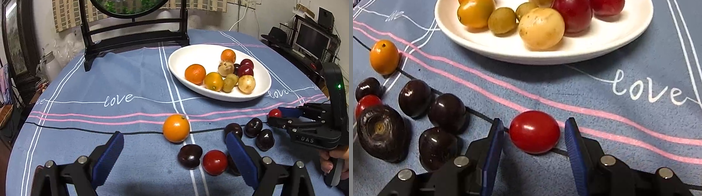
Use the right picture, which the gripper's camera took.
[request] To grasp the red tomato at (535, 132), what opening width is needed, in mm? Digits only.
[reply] 31
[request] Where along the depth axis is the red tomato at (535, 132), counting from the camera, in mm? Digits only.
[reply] 110
